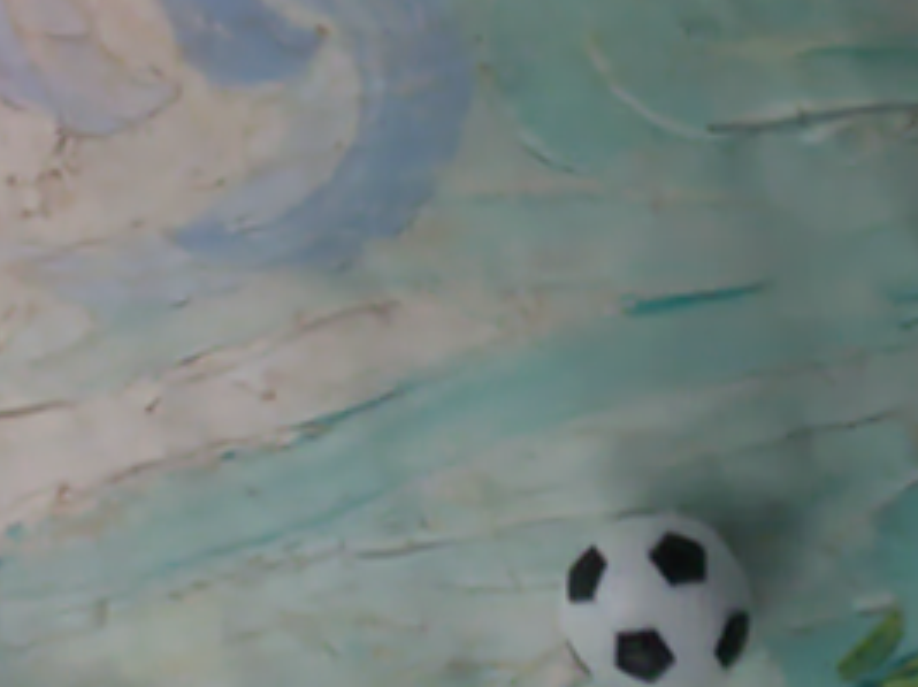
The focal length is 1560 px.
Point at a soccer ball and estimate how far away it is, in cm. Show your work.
Pixel: (653, 609)
Opposite edges: (601, 532), (710, 684)
Apparent size = sqrt((710 - 601)**2 + (684 - 532)**2) = 187 px
Real size ~ 3.2 cm
Distance from the camera = focal length * real size / apparent size = 1560 * 3.2 / 187 = 26.7 cm
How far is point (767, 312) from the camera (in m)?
0.296
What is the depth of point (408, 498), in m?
0.301
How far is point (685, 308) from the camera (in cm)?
29.7
